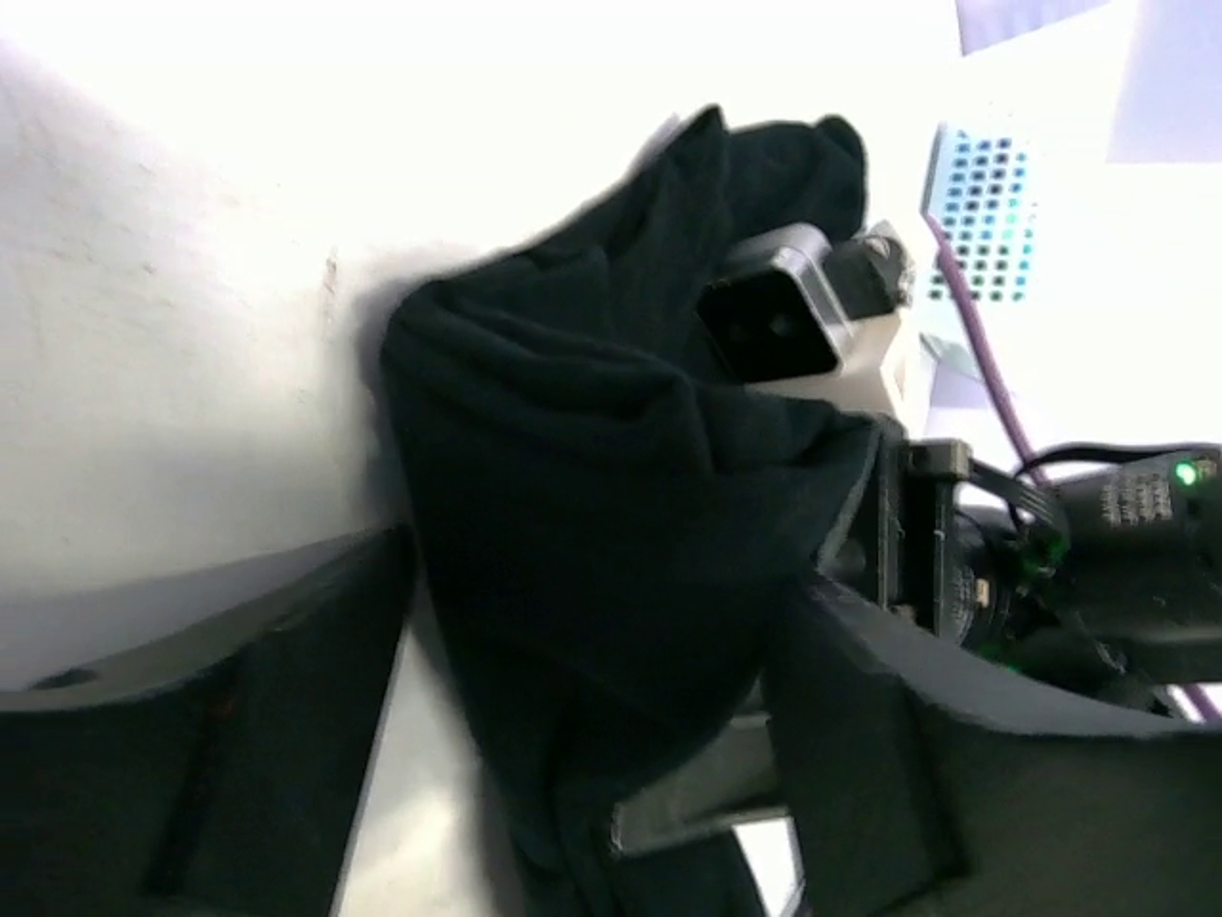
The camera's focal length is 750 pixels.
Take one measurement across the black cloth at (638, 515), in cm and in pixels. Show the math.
Actual span ≈ 8.0 cm
Edges: (416, 523), (838, 509)
Span in the image = sqrt((838 - 416)^2 + (523 - 509)^2) = 422 px
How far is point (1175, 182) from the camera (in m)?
0.731
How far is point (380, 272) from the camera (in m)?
0.138
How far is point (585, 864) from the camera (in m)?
0.158
